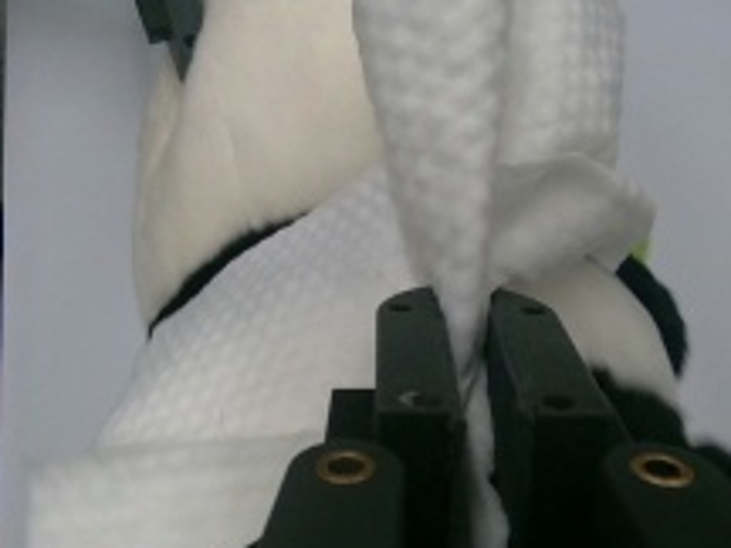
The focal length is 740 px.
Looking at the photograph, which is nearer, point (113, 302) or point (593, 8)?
point (593, 8)

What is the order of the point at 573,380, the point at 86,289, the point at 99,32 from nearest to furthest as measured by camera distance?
the point at 573,380 < the point at 86,289 < the point at 99,32

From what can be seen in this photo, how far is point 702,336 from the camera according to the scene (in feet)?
0.921

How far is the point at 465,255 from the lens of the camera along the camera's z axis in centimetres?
10.7

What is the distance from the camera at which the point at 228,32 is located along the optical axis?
0.581 ft

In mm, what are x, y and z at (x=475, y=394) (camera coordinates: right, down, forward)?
(15, 17, 101)

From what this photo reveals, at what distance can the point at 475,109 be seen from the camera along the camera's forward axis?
10.5 cm

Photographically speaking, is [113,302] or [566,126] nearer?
[566,126]

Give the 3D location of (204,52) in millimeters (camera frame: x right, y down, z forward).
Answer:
(-39, -53, 179)

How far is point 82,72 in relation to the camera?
33.3cm

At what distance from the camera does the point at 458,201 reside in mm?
105

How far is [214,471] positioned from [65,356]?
17.6 cm

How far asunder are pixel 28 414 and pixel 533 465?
213mm

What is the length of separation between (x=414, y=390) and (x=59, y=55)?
0.317 metres

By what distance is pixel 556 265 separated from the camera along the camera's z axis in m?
0.129

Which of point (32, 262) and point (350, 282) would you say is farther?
point (32, 262)

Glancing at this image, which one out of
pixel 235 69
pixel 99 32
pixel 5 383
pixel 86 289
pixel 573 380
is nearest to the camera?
pixel 573 380

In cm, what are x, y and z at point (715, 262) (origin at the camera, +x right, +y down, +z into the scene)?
(14.6, -0.5, 30.2)

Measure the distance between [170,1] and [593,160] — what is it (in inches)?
4.52

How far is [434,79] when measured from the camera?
0.352 ft

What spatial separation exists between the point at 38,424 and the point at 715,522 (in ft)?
0.747

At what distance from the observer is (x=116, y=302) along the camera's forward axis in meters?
0.269
